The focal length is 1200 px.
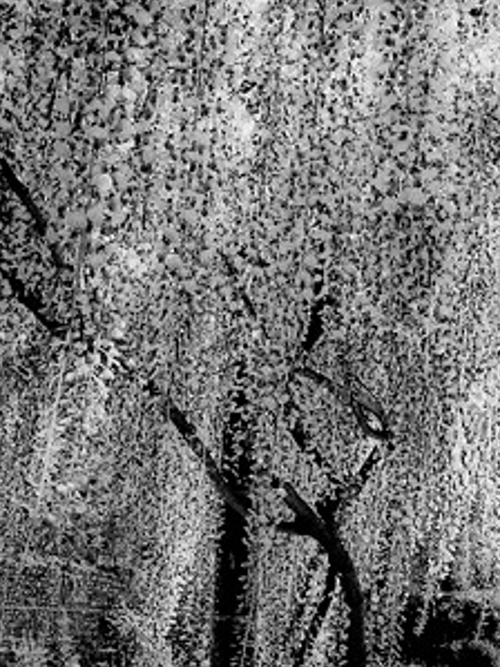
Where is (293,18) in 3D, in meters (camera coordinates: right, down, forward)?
(0.14, -1.03, 3.89)

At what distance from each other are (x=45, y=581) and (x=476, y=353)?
11.0 meters

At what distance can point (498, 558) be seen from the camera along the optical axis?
1019cm

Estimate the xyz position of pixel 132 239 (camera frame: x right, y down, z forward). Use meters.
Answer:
(-0.42, -0.34, 4.32)

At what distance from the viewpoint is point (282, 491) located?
5.22m

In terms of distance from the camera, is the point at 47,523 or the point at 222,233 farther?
the point at 47,523

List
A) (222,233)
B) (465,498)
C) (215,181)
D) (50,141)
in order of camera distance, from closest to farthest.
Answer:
1. (50,141)
2. (215,181)
3. (222,233)
4. (465,498)

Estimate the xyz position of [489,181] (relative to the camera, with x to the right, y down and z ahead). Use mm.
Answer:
(1028, -650, 5058)

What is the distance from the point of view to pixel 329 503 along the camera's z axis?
591 cm

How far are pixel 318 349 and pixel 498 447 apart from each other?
1.71 metres

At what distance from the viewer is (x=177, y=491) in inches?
262

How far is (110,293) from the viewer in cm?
504

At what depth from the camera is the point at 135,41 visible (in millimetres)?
2658

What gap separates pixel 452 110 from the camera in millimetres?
5005

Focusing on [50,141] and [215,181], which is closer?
[50,141]

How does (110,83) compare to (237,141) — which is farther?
(237,141)

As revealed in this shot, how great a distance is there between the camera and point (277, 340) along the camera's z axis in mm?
4895

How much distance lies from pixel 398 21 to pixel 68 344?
66.8 inches

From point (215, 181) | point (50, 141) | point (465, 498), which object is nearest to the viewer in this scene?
point (50, 141)

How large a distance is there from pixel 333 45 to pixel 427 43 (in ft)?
1.14

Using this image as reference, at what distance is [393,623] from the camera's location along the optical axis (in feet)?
20.9

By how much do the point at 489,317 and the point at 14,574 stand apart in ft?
30.3

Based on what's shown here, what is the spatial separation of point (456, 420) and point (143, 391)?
1601 mm
